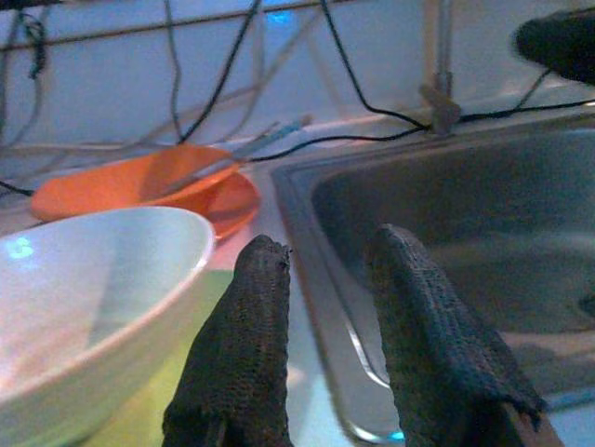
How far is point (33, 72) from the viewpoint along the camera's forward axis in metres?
0.413

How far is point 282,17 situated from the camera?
18.67 inches

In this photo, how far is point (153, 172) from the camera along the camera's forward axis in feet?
1.355

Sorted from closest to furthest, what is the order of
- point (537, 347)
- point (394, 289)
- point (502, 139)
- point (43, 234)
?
point (394, 289)
point (537, 347)
point (43, 234)
point (502, 139)

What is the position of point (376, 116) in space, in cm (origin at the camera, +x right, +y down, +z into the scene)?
(11.5, -16.5, 55.1)

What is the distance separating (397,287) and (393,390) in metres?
0.022

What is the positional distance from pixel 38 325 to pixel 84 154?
1.220ft

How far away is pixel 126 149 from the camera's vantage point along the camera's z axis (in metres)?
0.509

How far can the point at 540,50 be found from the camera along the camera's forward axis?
184 mm

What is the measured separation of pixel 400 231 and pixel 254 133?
1.571ft

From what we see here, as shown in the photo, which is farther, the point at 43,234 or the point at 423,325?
the point at 43,234

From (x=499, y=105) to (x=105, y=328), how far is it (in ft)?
2.015

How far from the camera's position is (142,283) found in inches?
8.32

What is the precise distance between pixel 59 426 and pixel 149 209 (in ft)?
0.429

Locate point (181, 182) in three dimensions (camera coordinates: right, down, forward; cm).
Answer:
(-10.7, -4.2, 34.1)

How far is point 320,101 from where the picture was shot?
53.5 centimetres

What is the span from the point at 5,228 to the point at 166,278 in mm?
350

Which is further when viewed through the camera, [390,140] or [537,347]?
[390,140]

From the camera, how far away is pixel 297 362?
0.648 feet

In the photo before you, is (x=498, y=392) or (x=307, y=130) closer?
(x=498, y=392)

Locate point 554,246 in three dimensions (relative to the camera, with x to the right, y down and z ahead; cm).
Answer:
(37.2, 2.5, 54.0)

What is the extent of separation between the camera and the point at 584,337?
18.5 cm

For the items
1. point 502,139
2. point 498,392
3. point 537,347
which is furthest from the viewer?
point 502,139
